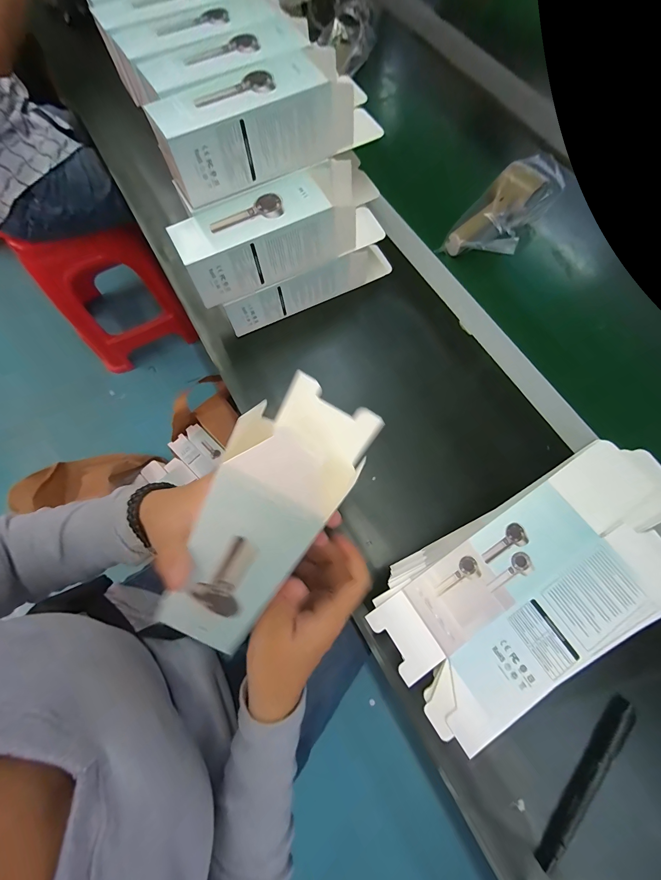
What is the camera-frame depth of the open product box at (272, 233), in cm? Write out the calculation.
Opposite edges: (185, 268), (377, 191)
Real size across the view ≈ 22.8 cm
Apparent size = √((377 − 185)² + (268 − 191)²) = 207 px
Focal length ≈ 320 px
Depth = focal length × real size ÷ apparent size = 320 × 22.8 ÷ 207 = 35.2 cm
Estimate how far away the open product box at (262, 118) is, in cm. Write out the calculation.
Opposite edges: (164, 161), (356, 88)
Real size across the view ≈ 20.3 cm
Apparent size = √((356 − 164)² + (161 − 88)²) = 205 px
Depth = focal length × real size ÷ apparent size = 320 × 20.3 ÷ 205 = 31.7 cm
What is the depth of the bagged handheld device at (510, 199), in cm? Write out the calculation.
Opposite edges: (546, 153), (452, 258)
Real size across the view ≈ 19.6 cm
Apparent size = √((546 − 452)² + (258 − 153)²) = 141 px
Depth = focal length × real size ÷ apparent size = 320 × 19.6 ÷ 141 = 44.5 cm
